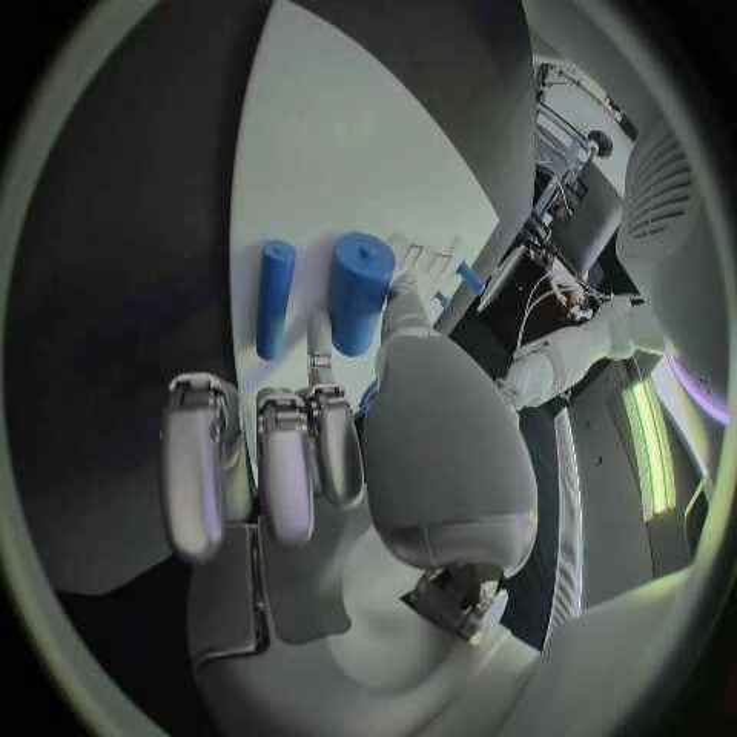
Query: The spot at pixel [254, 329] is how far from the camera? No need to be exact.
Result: Around 10 cm.
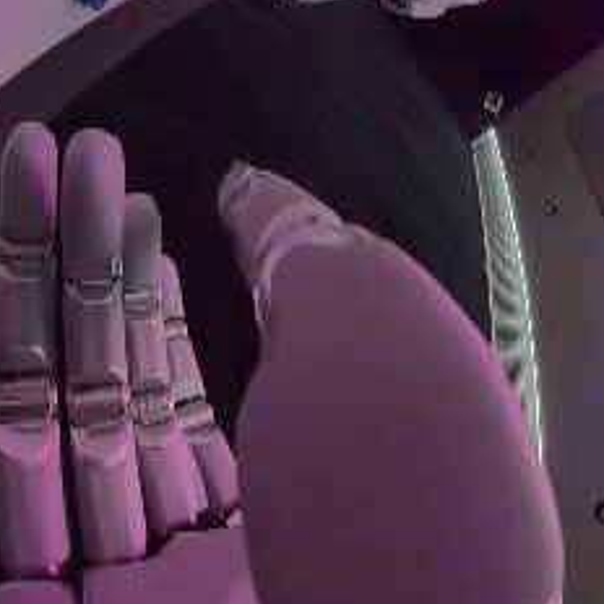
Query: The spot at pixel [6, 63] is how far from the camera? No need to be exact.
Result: Around 15 cm.
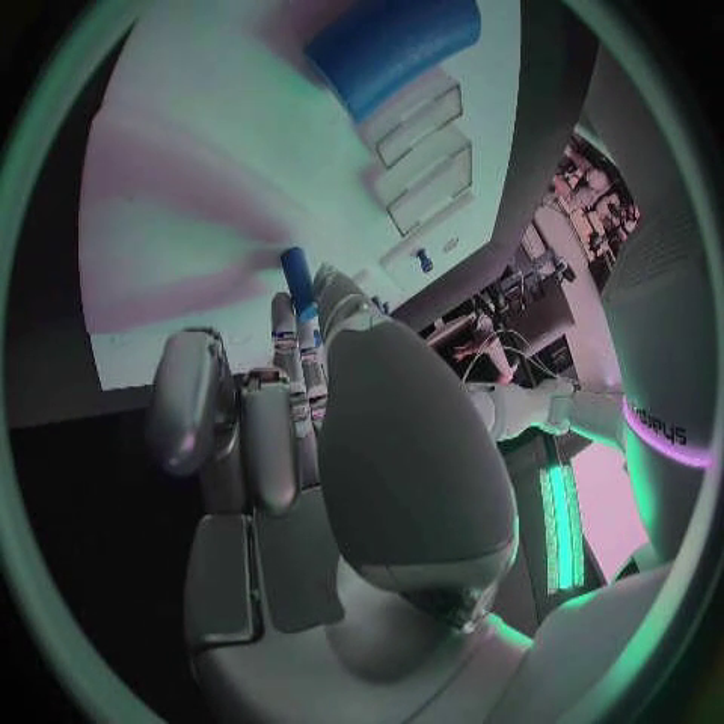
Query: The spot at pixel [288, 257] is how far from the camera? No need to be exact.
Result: Around 12 cm.
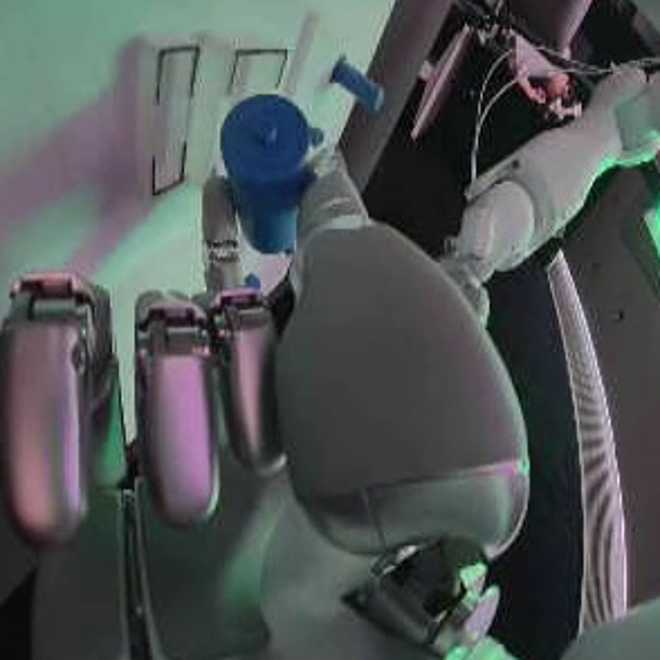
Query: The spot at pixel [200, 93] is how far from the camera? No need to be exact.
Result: Around 10 cm.
